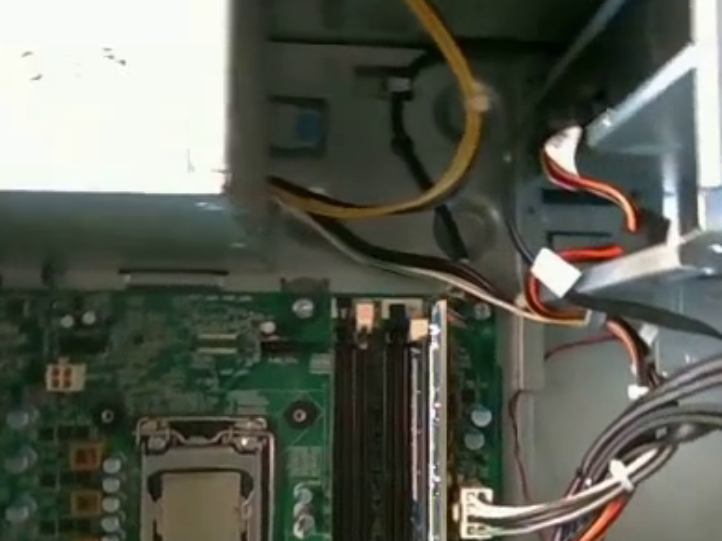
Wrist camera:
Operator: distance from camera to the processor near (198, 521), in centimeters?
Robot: Roughly 28.2 cm.
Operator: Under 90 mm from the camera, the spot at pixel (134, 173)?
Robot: no
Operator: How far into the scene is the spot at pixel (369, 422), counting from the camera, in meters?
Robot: It's about 0.291 m away.
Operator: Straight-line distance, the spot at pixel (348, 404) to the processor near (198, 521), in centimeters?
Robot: approx 7.4 cm
